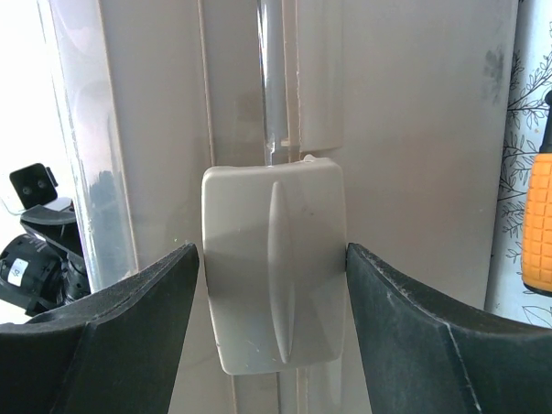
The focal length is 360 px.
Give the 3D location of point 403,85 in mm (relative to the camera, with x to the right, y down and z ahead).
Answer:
(55, -52, 154)

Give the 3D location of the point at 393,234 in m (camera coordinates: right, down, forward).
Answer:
(0.055, 0.013, 0.169)

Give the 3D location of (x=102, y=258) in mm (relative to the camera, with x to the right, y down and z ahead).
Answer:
(-90, 27, 185)

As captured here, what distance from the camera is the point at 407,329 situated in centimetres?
8.3

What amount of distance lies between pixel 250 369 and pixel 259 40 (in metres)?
0.137

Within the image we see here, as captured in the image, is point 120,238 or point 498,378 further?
point 120,238

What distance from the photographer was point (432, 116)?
0.523 ft

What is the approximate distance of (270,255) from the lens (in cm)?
13.8

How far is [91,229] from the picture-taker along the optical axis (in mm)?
180

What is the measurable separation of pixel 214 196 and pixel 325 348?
80mm

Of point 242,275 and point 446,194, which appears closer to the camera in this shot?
point 242,275

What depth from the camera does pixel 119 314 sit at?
0.253 ft

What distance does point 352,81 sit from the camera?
0.487 feet

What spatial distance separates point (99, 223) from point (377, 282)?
5.53 inches

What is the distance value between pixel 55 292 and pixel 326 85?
0.382 metres

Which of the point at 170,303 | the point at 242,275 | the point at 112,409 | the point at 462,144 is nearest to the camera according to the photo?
the point at 112,409

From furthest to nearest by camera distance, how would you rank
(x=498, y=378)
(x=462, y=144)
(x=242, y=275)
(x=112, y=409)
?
(x=462, y=144)
(x=242, y=275)
(x=112, y=409)
(x=498, y=378)

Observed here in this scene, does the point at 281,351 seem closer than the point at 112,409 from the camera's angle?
No

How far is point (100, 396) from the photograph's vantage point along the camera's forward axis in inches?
2.68

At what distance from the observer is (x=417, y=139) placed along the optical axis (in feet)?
0.526

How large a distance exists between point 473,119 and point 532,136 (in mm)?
28

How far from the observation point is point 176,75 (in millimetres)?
164

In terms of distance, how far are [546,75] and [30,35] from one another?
1.005 meters
